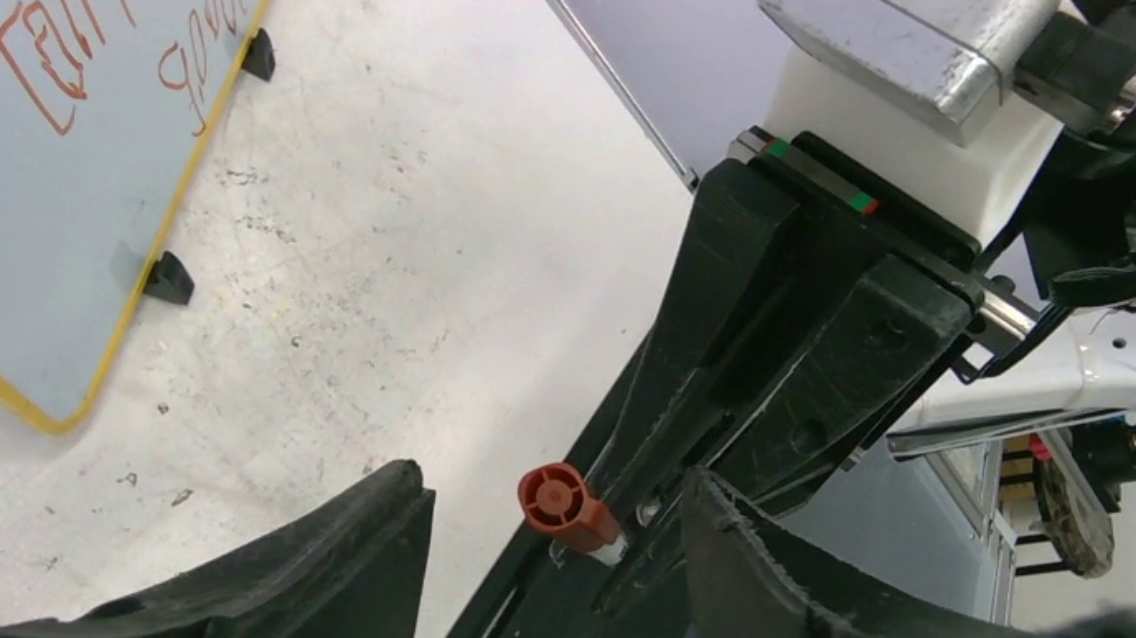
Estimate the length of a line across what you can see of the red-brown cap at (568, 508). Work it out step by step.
Actual size ~ 1.4 cm
Opposite edges: (539, 532), (589, 492)
Apparent size = sqrt((589 - 539)**2 + (532 - 492)**2) = 64 px
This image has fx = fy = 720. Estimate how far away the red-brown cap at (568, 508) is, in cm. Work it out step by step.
Depth = focal length * actual size / apparent size = 720 * 1.4 / 64 = 15.7 cm
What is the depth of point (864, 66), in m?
0.114
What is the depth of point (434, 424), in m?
0.438
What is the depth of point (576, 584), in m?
0.469
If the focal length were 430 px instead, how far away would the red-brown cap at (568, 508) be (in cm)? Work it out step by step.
Depth = focal length * actual size / apparent size = 430 * 1.4 / 64 = 9.4 cm
